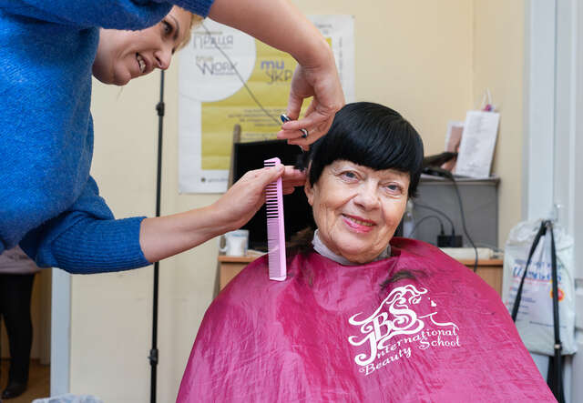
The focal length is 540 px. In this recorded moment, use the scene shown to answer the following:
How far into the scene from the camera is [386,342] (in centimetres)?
112

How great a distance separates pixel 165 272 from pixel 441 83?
66.9 inches

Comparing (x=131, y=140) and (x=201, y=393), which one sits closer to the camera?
(x=201, y=393)

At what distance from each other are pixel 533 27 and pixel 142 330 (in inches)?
87.3

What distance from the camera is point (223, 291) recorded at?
1288 millimetres

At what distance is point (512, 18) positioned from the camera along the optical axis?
219 cm

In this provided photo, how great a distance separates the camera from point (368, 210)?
1.27 meters

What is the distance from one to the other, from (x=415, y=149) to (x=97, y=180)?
1934mm

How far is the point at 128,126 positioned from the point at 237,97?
57 centimetres

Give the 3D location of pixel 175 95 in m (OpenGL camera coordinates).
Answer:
(-0.59, 0.54, -2.75)

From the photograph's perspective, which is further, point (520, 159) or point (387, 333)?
point (520, 159)

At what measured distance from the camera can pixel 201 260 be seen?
2.74 metres

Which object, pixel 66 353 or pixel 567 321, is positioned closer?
pixel 567 321

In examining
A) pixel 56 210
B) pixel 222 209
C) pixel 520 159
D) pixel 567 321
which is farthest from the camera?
pixel 520 159

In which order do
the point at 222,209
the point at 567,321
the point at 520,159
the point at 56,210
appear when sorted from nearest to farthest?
the point at 56,210 → the point at 222,209 → the point at 567,321 → the point at 520,159

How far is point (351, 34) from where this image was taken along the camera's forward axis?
9.01 feet

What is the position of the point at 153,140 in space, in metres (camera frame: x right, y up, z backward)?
(-0.71, 0.31, -2.75)

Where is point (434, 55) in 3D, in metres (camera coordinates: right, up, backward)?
(0.73, 0.74, -2.72)

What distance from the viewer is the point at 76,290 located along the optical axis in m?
2.72

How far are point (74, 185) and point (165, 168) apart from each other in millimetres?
1995

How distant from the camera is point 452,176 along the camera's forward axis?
2305mm

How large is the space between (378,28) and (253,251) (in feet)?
4.47

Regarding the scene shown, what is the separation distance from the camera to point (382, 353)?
3.60 ft
